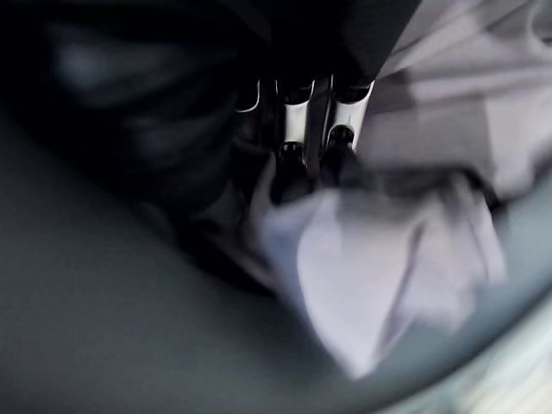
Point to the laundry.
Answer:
(379,268)

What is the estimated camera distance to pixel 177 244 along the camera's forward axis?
2.72 inches

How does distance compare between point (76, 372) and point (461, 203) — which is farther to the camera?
point (461, 203)

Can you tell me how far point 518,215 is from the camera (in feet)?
0.44

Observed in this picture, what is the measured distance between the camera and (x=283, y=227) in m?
0.07

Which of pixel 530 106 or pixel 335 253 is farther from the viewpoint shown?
pixel 530 106

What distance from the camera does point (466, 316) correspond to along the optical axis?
5.61 inches

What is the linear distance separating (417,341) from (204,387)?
88 millimetres

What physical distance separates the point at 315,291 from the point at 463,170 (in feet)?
0.32

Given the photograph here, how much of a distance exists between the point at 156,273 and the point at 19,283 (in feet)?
0.15

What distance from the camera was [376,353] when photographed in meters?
0.10

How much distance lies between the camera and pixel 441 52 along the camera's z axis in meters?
0.15

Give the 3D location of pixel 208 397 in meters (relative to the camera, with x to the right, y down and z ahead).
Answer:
(-0.013, 0.043, 0.066)

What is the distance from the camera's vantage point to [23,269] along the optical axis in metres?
0.08

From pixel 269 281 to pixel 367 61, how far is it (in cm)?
6.6

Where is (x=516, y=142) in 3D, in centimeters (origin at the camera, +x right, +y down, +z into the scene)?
(12.3, -3.7, 13.1)

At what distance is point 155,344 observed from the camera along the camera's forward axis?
60mm

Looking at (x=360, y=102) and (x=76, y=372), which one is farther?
(x=360, y=102)
